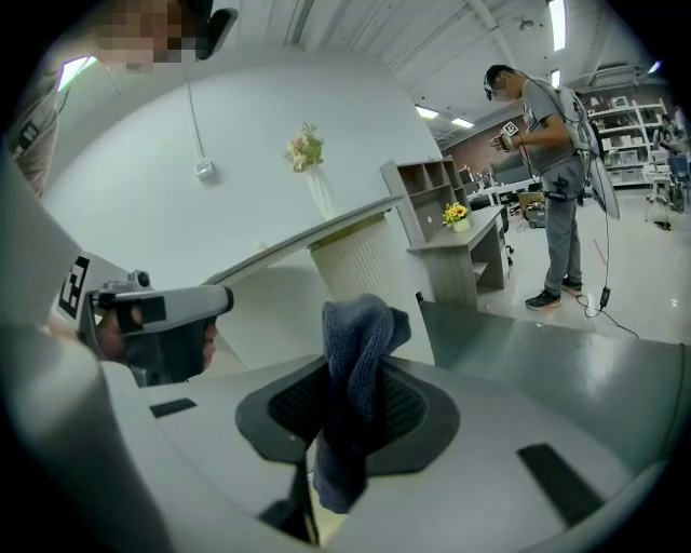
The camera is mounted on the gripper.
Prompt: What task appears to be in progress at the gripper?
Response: The gripper appears to be holding and moving a dark blue cloth.

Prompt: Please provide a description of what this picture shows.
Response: The picture is a wide-angle view of a bright indoor workspace in which a gripper holds a cloth in the foreground, a person in grey clothing stands at the right, another person is partly visible at the left, and flowers and furniture occupy the background.

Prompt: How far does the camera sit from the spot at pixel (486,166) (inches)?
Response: About 128.2 in.

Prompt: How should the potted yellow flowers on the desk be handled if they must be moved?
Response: They should be lifted by the pot and kept upright so that the blossoms are not crushed.

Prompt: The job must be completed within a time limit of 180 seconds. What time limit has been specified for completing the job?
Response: The specified time limit is 180 seconds.

